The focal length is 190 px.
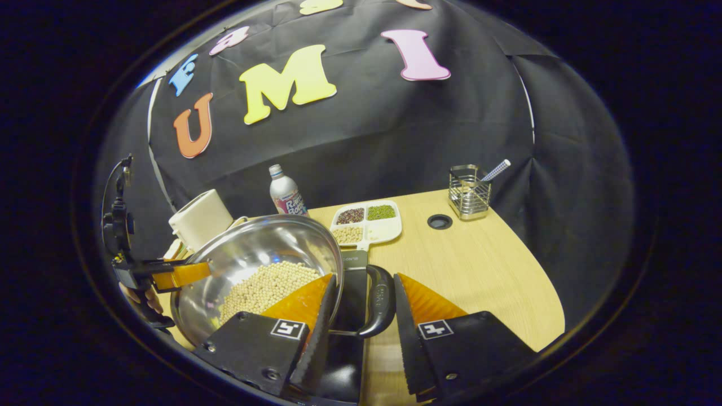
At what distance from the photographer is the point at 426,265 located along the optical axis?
266 mm

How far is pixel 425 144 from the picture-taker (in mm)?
525

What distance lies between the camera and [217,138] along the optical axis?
50.3 centimetres

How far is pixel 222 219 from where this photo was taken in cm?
51.6

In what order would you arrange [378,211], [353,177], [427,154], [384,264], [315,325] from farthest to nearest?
[353,177] > [427,154] > [378,211] > [384,264] > [315,325]

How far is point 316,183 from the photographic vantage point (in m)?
0.62

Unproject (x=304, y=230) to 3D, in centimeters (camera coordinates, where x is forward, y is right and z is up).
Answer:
(22.0, -7.3, -3.2)

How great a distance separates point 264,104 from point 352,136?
36.7 centimetres

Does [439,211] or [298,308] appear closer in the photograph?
[298,308]

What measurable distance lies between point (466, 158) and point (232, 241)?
68.4cm

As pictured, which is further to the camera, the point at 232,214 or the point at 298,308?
the point at 232,214

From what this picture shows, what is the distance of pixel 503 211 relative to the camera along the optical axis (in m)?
0.61

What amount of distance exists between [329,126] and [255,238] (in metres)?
0.45

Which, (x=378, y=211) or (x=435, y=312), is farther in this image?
(x=378, y=211)

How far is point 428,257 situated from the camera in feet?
0.92

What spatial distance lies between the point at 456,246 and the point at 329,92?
592mm

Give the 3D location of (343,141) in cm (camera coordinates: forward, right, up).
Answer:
(54.1, -5.9, 24.0)

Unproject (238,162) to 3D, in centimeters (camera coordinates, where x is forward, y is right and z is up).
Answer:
(56.8, -48.5, 20.0)

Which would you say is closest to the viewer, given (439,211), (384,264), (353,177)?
(384,264)

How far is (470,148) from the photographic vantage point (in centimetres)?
50.5

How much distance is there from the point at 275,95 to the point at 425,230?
66.9 cm

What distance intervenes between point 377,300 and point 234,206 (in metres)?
0.81

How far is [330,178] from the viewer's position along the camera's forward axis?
61.3cm
